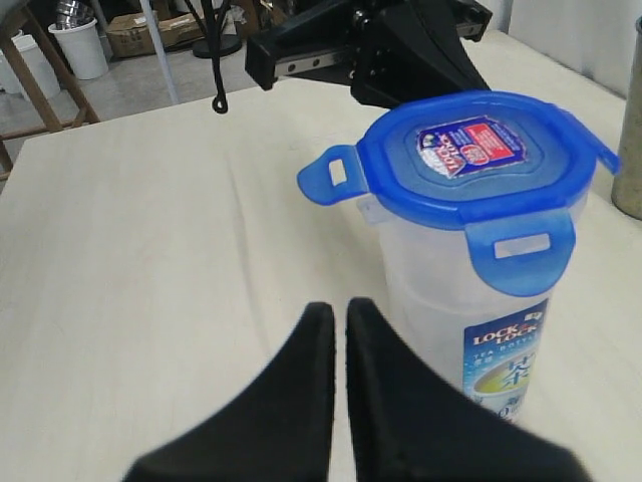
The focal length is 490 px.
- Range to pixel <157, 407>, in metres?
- Approximately 0.333 metres.
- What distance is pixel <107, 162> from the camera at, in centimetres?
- It's 59.7 centimetres away.
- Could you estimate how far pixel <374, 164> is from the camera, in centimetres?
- I'd say 19.1 centimetres.
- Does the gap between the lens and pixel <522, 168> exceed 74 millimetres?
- yes
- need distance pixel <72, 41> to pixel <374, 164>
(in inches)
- Roughly 108.3 inches in a straight line.
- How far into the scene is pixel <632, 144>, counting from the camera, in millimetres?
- Looks like 397 millimetres.
